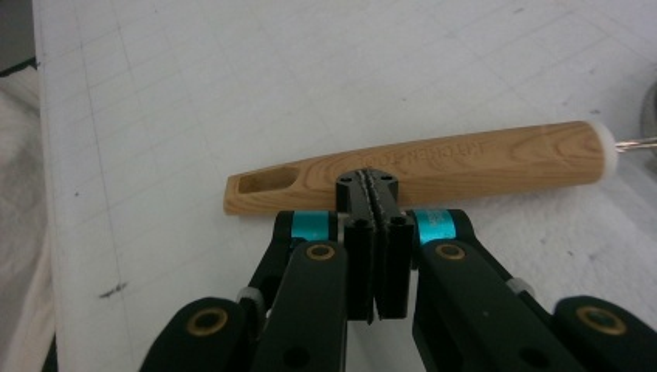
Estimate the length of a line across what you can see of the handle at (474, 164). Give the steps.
Actual size ≈ 12.1 cm
Edges: (225, 197), (613, 147)
Apparent size = √((613 - 225)² + (197 - 147)²) = 391 px
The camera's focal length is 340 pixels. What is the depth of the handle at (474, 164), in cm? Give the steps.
Distance from the camera = focal length × actual size / apparent size = 340 × 12.1 / 391 = 10.5 cm
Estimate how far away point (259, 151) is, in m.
0.140
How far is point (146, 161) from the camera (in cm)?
14.8
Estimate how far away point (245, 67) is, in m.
0.164
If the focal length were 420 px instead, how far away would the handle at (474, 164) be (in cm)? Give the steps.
Distance from the camera = focal length × actual size / apparent size = 420 × 12.1 / 391 = 13.0 cm
